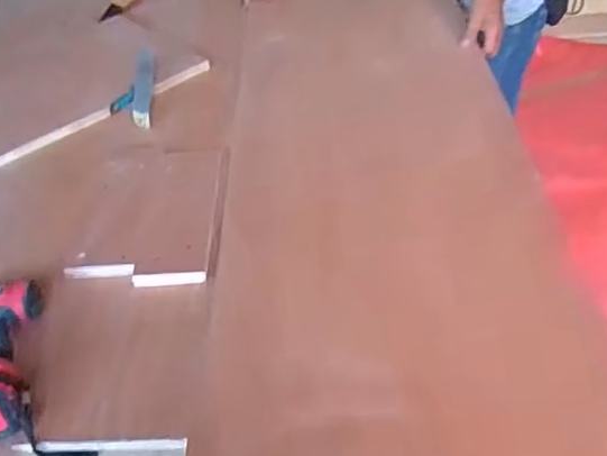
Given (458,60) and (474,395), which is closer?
(474,395)

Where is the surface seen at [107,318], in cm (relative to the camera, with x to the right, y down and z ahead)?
(-25.9, 11.9, 86.0)

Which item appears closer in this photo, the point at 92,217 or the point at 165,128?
the point at 92,217

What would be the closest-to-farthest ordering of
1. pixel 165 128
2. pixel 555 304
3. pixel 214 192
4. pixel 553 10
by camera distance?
pixel 555 304, pixel 214 192, pixel 165 128, pixel 553 10

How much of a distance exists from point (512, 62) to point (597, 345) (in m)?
0.911

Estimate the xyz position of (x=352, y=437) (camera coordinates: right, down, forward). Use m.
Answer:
(0.049, 0.208, 0.661)

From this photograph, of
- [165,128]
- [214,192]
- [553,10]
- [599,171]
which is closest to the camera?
[214,192]

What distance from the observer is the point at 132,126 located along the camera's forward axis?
1174 mm

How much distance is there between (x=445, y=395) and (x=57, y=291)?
1.738 ft

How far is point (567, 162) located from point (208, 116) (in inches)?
54.99

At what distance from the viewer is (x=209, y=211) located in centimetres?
98.7

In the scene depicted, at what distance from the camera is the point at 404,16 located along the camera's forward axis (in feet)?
4.336

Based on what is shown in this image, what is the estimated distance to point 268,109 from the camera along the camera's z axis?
1.129 metres

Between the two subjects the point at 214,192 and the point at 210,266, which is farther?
the point at 214,192

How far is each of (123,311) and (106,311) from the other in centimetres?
2.4

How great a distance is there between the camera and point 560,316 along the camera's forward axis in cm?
74.0

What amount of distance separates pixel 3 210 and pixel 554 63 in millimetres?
2151

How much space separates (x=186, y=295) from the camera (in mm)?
879

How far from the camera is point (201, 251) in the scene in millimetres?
935

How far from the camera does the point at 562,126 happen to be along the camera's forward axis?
2.248 meters

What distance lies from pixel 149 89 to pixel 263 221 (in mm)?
438

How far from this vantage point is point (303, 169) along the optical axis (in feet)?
3.292

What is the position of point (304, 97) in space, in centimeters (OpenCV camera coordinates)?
(0.2, -22.1, 111.7)
